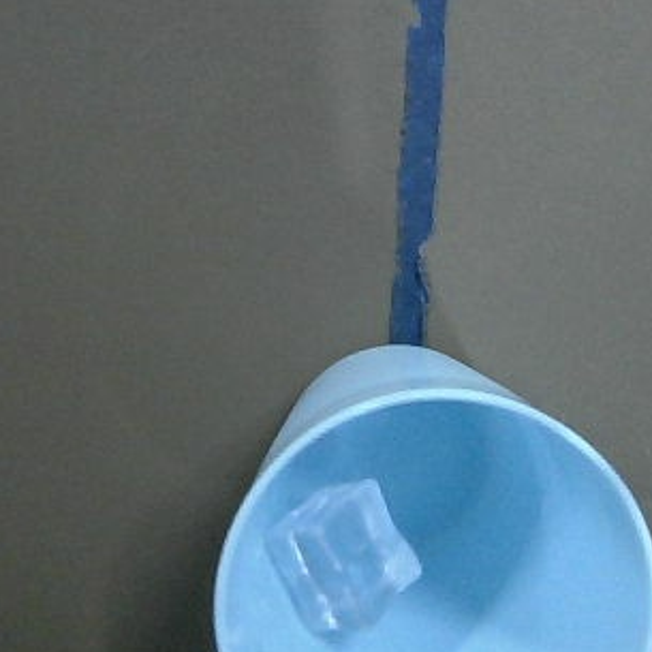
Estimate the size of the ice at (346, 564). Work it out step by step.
Physical size ≈ 3.2 cm
Edges: (311, 497), (377, 621)
Apparent size = √((377 - 311)² + (621 - 497)²) = 140 px
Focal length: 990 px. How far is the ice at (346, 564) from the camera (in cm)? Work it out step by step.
Depth = focal length × physical size / apparent size = 990 × 3.2 / 140 = 22.6 cm
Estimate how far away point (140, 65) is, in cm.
24.3
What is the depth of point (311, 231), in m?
0.25
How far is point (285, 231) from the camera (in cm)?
24.7
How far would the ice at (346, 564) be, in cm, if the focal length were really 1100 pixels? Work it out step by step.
Depth = focal length × physical size / apparent size = 1100 × 3.2 / 140 = 25.1 cm
